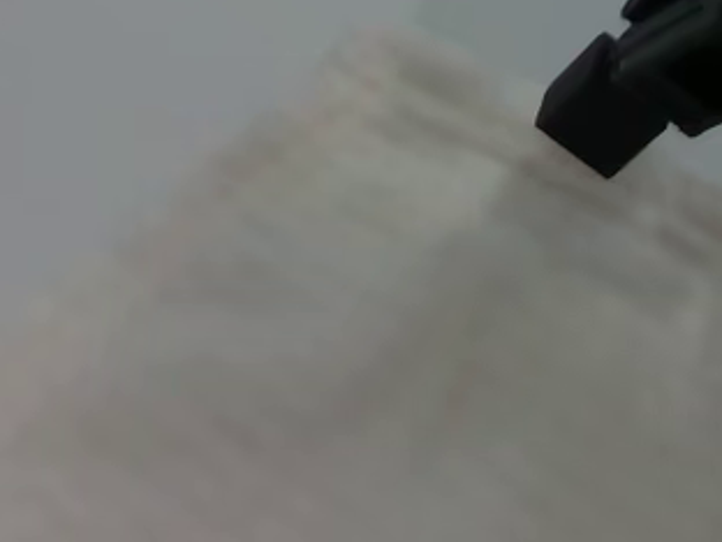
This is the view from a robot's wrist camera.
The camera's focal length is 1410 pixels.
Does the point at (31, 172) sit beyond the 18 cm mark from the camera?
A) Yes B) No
A
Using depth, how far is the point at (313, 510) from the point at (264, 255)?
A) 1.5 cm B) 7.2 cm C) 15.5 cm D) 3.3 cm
B
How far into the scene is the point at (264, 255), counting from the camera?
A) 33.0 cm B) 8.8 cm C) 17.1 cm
A
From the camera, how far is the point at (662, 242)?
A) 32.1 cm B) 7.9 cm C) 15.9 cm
A
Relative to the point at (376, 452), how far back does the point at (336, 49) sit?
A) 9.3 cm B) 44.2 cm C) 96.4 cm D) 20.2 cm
A
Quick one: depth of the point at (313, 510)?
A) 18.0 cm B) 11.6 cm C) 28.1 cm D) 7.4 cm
C
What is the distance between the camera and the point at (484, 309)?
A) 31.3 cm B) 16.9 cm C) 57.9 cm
A
